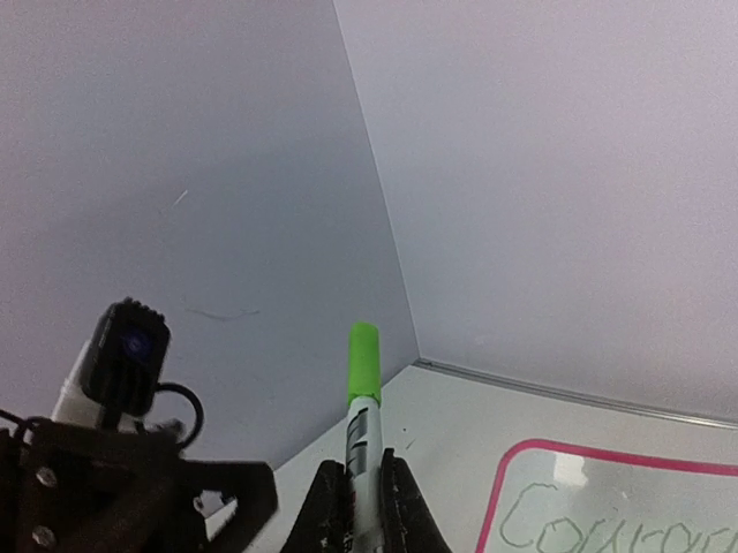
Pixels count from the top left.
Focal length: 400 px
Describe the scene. A black gripper holds a white marker with a bright green cap upright in front of pale walls that meet in a corner. At the lower right is a pink-bordered whiteboard with green handwriting, partly cut off by the edge of the photo. At the lower left is some black robotic hardware with what looks like a small camera and a cable.
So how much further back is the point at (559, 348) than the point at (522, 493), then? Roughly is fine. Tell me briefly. 39 cm more distance.
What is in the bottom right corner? A whiteboard with a pink border
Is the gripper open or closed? The gripper is closed around a marker.
